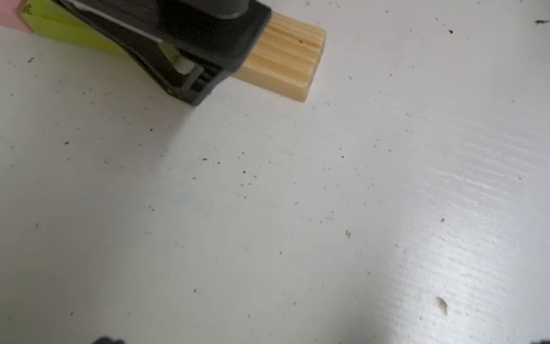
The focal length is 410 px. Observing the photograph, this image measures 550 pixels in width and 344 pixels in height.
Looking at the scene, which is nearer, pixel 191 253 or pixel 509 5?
pixel 191 253

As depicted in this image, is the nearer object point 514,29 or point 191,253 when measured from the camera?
point 191,253

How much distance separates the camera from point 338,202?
168 millimetres

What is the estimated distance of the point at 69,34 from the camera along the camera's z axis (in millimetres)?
182

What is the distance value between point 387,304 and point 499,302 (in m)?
0.04

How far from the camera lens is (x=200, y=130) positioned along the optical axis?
17.6 centimetres

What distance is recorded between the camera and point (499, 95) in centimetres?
17.9

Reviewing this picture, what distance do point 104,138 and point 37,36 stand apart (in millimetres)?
56

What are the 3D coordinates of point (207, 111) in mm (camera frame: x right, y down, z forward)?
(-28, -25, 179)

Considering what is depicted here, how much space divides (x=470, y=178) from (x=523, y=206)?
0.03 meters

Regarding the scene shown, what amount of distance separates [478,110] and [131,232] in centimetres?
15.4

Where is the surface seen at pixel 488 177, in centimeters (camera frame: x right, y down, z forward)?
(9.3, 0.2, 16.9)

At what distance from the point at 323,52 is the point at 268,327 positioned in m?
0.11

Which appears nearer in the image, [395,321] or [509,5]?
[395,321]

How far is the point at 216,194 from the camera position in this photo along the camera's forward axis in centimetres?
17.0

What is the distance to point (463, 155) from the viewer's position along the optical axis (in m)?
0.17

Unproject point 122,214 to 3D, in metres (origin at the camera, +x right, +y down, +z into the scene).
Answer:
(-0.057, 0.014, 0.168)

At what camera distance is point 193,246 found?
0.17 meters

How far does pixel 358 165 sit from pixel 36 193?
12.5cm

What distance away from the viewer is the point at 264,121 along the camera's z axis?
0.18 m

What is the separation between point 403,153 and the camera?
0.17 metres
